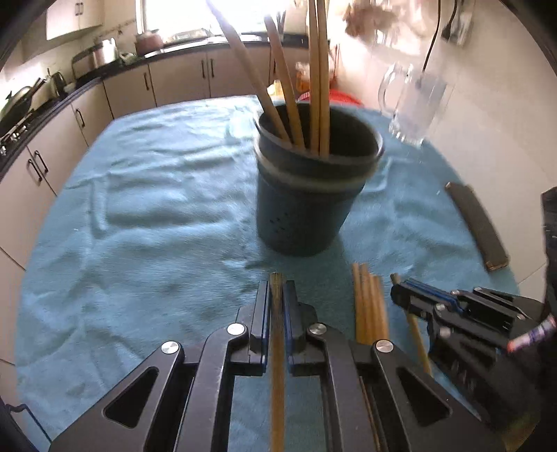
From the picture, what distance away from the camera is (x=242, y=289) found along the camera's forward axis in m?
0.159

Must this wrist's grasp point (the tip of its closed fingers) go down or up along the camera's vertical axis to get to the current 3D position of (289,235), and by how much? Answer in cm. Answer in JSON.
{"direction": "up", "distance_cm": 3.2}

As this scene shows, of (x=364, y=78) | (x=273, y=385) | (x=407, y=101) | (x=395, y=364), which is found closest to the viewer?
(x=395, y=364)

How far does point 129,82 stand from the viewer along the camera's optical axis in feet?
2.793

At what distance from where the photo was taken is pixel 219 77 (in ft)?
3.319

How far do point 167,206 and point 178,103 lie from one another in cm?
131.1

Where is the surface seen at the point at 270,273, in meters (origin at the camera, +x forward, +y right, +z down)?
(0.169, -0.005, 0.033)

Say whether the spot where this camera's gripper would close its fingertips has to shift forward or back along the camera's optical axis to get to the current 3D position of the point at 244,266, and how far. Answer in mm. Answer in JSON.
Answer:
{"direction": "forward", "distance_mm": 40}

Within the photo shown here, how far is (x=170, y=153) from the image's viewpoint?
0.254 metres

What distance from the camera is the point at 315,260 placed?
17.9 centimetres

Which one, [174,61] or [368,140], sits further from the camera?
[174,61]

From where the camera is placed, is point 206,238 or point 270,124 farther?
point 206,238

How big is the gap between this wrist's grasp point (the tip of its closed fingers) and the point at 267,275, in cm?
3.8

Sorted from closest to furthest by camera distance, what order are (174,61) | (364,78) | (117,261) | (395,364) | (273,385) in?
(395,364), (273,385), (117,261), (364,78), (174,61)

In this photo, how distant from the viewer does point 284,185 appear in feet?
0.391

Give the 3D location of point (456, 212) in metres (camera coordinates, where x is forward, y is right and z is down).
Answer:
(0.237, 0.271, -0.028)

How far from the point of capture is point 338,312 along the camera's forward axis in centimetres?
15.4

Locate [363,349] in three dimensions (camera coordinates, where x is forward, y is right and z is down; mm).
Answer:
(69, 33, 45)

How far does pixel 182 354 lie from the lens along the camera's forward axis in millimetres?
62

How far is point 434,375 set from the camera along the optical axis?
0.376 feet

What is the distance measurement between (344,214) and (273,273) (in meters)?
0.071

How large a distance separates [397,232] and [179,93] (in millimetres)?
1411

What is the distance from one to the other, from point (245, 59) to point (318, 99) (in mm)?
64

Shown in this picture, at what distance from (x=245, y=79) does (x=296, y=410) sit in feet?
4.689

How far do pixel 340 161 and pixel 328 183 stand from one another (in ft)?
0.047

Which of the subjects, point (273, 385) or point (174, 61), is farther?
point (174, 61)

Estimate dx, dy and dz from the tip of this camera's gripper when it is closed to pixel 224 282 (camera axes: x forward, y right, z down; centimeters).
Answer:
(3.0, -4.1, 0.5)
